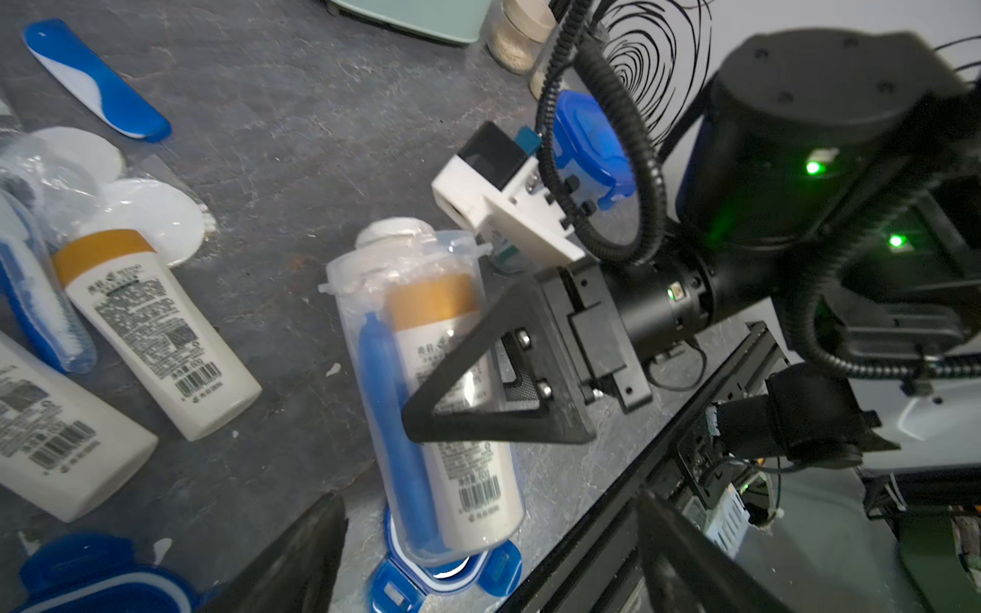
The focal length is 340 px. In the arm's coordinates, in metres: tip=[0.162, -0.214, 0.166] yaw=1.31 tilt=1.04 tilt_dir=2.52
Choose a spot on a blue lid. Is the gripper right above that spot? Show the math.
Blue lid: at (403, 583)
Where the gripper would land: (399, 501)
Offset right in the image ~ 0.032 m
Offset up in the image ~ -0.042 m
Image right, in the arm's axes = (cos(yaw), sin(yaw)) = (cos(1.31), sin(1.31)) = (0.258, 0.966)
Image up, in the arm's axes = (-sin(yaw), cos(yaw)) = (-0.966, 0.258)
Move = offset right * image right + offset up * image up = 0.032 * (0.258, 0.966) + (-0.042) * (-0.966, 0.258) = (0.049, 0.020) m
Goal = tip + move = (0.162, -0.214) + (0.049, 0.020) = (0.211, -0.194) m
Length of the move = sqrt(0.049**2 + 0.020**2) = 0.053 m
Lined up (within 0.02 m)? 0.053 >= 0.02, so no
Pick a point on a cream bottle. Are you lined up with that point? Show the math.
Cream bottle: at (478, 488)
Where the gripper would land: (399, 501)
Offset right in the image ~ 0.029 m
Offset up in the image ~ 0.005 m
Image right, in the arm's axes = (cos(yaw), sin(yaw)) = (cos(1.31), sin(1.31)) = (0.258, 0.966)
Image up, in the arm's axes = (-sin(yaw), cos(yaw)) = (-0.966, 0.258)
Move = offset right * image right + offset up * image up = 0.029 * (0.258, 0.966) + 0.005 * (-0.966, 0.258) = (0.003, 0.029) m
Goal = tip + move = (0.162, -0.214) + (0.003, 0.029) = (0.165, -0.185) m
Length of the move = sqrt(0.003**2 + 0.029**2) = 0.029 m
Lined up (within 0.02 m)? 0.029 >= 0.02, so no
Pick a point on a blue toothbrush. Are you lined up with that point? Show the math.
Blue toothbrush: at (393, 404)
Where the gripper would land: (399, 501)
Offset right in the image ~ -0.011 m
Offset up in the image ~ 0.037 m
Image right, in the arm's axes = (cos(yaw), sin(yaw)) = (cos(1.31), sin(1.31)) = (0.258, 0.966)
Image up, in the arm's axes = (-sin(yaw), cos(yaw)) = (-0.966, 0.258)
Move = offset right * image right + offset up * image up = -0.011 * (0.258, 0.966) + 0.037 * (-0.966, 0.258) = (-0.039, -0.001) m
Goal = tip + move = (0.162, -0.214) + (-0.039, -0.001) = (0.123, -0.215) m
Length of the move = sqrt((-0.039)**2 + (-0.001)**2) = 0.039 m
Lined up (within 0.02 m)? 0.039 >= 0.02, so no
